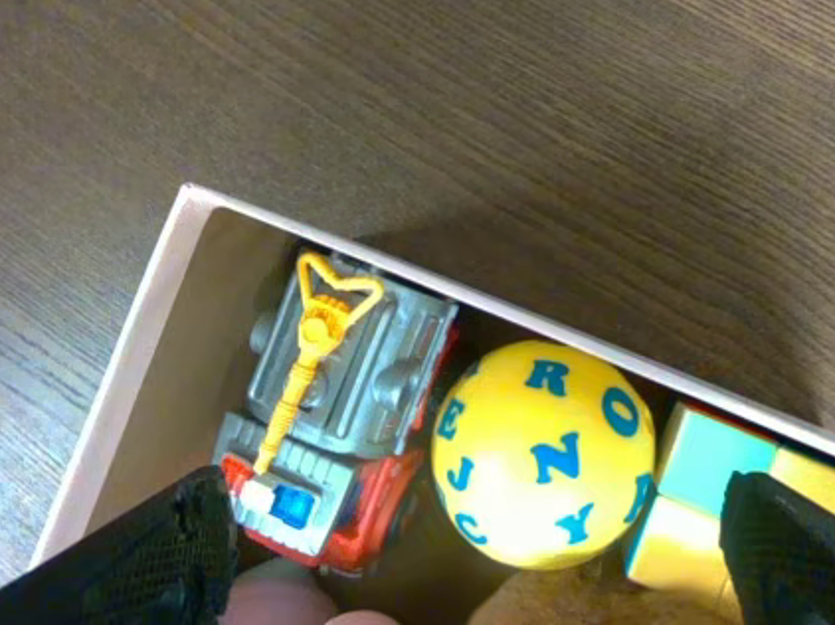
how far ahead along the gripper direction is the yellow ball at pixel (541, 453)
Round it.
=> 6 cm forward.
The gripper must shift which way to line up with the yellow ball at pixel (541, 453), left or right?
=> For the yellow ball at pixel (541, 453), it's right.
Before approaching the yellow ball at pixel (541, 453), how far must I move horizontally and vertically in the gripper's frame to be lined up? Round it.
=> It's 1 cm right and 4 cm down.
